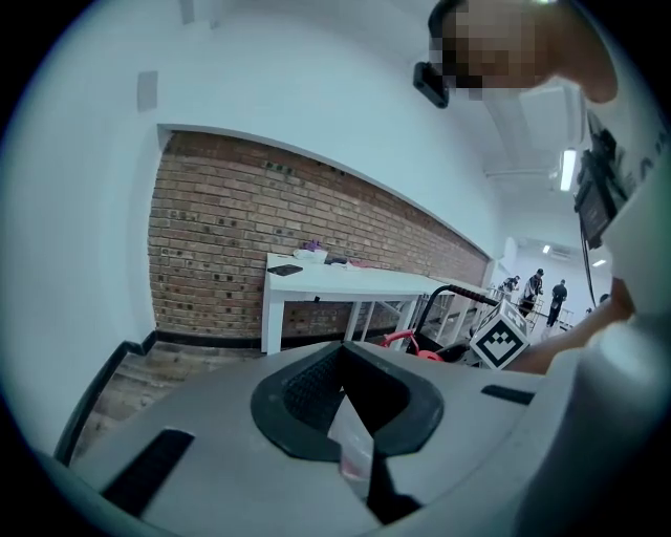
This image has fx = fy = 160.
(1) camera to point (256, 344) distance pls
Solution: 1.051 m
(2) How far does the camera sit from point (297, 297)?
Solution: 0.537 m
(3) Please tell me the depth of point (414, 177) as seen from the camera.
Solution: 1.214 m
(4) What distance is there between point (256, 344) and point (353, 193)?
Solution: 1.378 m
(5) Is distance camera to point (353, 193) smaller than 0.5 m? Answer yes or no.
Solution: no
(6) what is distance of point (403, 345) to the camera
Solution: 1.498 m
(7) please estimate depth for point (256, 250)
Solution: 0.940 m
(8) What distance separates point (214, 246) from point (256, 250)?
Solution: 0.265 m
